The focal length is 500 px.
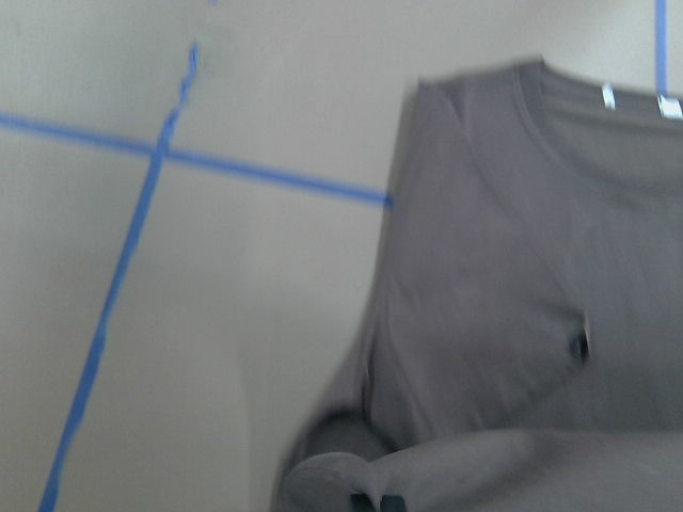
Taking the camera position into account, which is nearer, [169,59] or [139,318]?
[139,318]

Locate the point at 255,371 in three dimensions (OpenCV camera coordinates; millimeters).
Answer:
(-60, 79, 346)

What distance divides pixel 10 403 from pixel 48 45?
0.28 meters

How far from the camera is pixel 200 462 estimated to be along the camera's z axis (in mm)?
328

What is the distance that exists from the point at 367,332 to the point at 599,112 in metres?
0.27

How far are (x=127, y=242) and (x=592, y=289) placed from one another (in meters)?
0.35

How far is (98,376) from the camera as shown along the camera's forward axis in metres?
0.34

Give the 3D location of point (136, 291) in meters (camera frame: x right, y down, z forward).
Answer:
(-0.148, 0.024, 0.356)

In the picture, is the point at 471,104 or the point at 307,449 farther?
the point at 471,104

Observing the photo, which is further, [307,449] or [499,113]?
[499,113]

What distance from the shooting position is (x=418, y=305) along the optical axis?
1.196 feet

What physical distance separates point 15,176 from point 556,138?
16.74 inches

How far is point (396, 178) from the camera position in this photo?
0.39m

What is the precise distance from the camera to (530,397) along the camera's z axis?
0.35m

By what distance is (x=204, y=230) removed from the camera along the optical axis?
37.0 centimetres

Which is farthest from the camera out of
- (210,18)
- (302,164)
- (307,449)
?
(210,18)

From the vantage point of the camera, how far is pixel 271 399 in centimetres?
34.2

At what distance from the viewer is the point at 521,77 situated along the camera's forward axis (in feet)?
1.38

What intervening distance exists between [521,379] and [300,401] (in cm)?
15.8

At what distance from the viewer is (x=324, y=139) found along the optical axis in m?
0.40

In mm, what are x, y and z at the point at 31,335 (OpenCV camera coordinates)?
(-215, 53, 343)

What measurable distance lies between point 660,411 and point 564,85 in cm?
26.8

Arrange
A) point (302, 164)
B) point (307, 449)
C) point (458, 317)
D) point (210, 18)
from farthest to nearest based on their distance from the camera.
point (210, 18)
point (302, 164)
point (458, 317)
point (307, 449)
